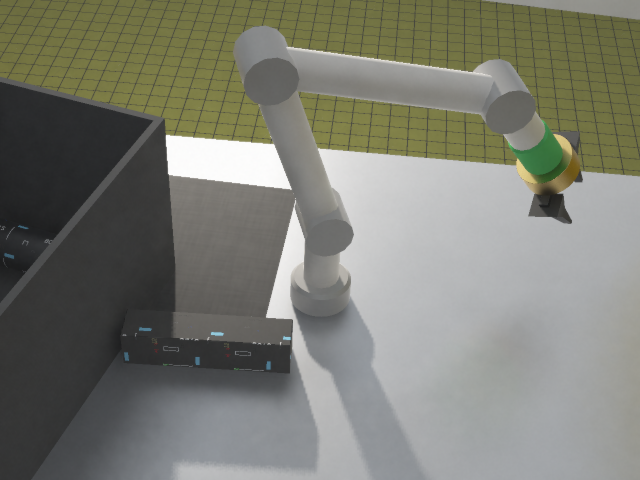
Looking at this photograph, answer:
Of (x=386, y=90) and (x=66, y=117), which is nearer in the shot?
(x=386, y=90)

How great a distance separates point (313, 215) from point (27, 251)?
13.32 inches

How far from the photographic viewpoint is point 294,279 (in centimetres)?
123.0

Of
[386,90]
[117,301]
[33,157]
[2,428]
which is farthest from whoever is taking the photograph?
[33,157]

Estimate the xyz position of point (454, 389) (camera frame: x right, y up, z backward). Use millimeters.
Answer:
(145, -161, -1162)

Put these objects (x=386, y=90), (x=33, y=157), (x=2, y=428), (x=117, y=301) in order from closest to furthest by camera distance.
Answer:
(x=2, y=428), (x=386, y=90), (x=117, y=301), (x=33, y=157)

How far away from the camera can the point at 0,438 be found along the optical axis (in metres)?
0.973

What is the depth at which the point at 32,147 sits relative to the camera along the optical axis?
1225 millimetres

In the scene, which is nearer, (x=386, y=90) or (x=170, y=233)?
(x=386, y=90)

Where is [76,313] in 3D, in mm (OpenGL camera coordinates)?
(-238, -72, -1057)

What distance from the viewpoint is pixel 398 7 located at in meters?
3.535

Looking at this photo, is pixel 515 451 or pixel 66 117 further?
pixel 66 117

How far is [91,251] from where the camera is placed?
105.3cm

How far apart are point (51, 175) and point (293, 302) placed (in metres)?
0.314

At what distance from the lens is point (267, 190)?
1.402 meters

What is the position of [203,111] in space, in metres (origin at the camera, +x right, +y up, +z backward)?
(-0.330, 0.364, -3.059)

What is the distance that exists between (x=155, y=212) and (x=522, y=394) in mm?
443

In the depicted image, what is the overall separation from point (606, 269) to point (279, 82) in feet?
1.713

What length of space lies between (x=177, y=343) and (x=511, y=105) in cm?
42.5

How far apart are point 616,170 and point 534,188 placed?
72.15 inches

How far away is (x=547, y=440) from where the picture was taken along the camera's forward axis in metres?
1.115

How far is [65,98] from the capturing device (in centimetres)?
115.9

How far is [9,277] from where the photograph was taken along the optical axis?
1261 mm
